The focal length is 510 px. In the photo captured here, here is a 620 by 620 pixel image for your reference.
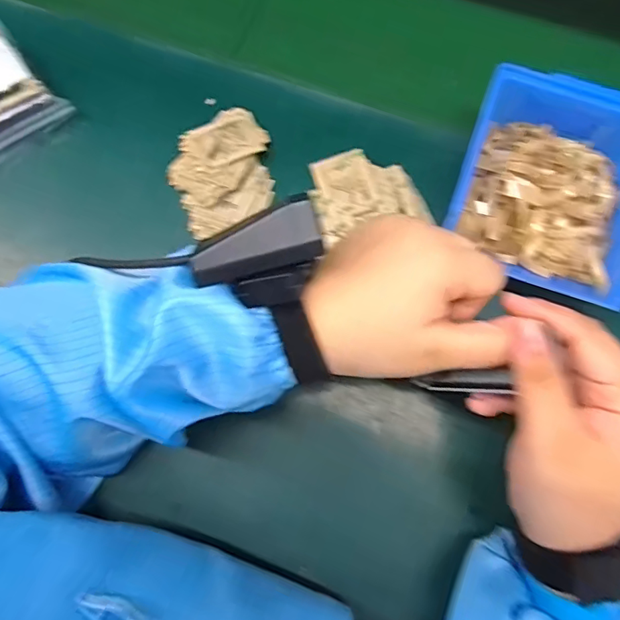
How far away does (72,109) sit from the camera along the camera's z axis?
383mm

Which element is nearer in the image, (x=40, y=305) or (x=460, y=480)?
(x=40, y=305)

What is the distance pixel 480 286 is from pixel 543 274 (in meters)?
0.101

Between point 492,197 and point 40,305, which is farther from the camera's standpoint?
point 492,197

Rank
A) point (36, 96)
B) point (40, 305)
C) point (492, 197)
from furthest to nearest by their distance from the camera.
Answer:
1. point (36, 96)
2. point (492, 197)
3. point (40, 305)

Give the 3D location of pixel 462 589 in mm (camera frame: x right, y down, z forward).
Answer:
(83, 147, 287)

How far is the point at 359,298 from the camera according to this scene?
26.3cm

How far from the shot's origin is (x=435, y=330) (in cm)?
25.7

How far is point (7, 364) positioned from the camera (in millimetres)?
270

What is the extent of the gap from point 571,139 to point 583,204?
0.056 meters

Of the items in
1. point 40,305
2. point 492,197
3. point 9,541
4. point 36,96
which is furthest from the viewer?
point 36,96

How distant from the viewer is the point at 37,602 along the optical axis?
22.1 centimetres

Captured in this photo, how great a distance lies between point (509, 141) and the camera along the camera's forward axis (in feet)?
1.177

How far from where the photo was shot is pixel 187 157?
0.378 m

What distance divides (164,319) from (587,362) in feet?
0.677

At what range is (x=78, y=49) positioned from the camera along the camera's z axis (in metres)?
0.362

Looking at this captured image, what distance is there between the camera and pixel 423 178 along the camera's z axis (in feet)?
1.289

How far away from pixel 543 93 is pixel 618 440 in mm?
225

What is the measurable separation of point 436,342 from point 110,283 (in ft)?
0.574

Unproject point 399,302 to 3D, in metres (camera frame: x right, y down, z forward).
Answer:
(0.046, -0.006, 0.257)

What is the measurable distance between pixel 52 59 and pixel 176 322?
0.259 metres

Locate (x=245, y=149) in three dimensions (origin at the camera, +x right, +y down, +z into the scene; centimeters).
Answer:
(-4.7, -12.0, 36.8)

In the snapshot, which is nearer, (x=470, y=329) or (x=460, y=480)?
(x=470, y=329)
